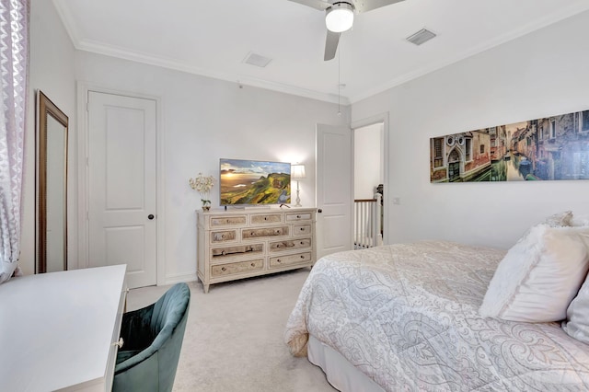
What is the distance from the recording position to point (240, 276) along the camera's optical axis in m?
3.42

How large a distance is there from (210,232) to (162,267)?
0.83 meters

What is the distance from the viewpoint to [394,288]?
1.41m

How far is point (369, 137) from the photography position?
6648 millimetres

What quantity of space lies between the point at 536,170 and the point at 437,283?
2091mm

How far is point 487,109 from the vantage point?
2.99 meters

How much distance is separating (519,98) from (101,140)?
4.50m

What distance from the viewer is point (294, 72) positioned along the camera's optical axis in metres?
3.73

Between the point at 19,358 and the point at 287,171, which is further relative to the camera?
the point at 287,171

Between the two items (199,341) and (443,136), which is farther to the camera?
(443,136)

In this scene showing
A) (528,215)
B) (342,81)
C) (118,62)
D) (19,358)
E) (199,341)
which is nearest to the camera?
(19,358)

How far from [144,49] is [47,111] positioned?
152cm

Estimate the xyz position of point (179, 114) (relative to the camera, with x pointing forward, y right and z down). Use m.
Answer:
(3.51, -1.49, -1.05)

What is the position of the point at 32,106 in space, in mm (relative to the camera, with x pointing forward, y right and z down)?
(1803, -1730, -593)

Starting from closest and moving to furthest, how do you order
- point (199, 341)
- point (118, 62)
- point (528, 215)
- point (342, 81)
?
point (199, 341), point (528, 215), point (118, 62), point (342, 81)

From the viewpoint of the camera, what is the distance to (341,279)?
1679mm

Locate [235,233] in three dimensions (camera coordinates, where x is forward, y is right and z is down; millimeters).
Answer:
(3379, -735, 462)

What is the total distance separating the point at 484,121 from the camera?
302 centimetres

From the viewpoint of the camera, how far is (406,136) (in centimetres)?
385

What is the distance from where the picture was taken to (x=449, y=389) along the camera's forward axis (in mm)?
1042

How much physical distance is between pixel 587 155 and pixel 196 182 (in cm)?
397

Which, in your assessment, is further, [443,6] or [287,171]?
[287,171]

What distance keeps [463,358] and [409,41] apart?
3064 millimetres
